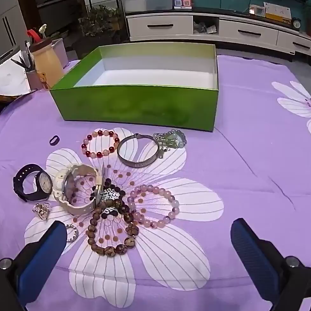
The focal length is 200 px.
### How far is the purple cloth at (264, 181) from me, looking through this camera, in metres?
0.229 m

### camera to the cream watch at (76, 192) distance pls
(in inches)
9.6 in

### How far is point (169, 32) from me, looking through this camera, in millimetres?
1580 mm

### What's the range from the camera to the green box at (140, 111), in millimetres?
295 mm

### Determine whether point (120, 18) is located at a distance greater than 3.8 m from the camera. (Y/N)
N

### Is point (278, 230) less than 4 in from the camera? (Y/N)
N

